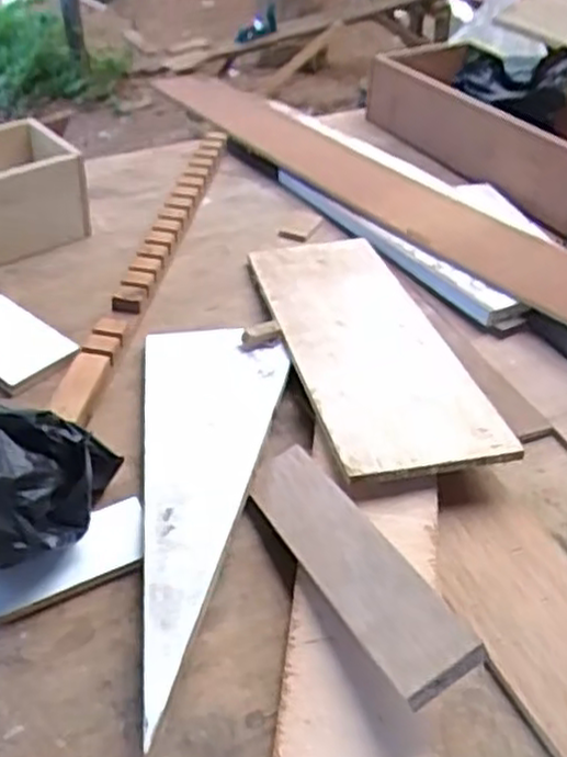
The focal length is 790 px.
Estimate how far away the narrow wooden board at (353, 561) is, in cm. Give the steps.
Edge pixels: (272, 457), (452, 682)
True size ~ 23.4 cm
Size in the image = sqrt((452 - 272)**2 + (682 - 457)**2) = 288 px
Depth = focal length * true size / size in the image = 790 * 23.4 / 288 = 64.2 cm
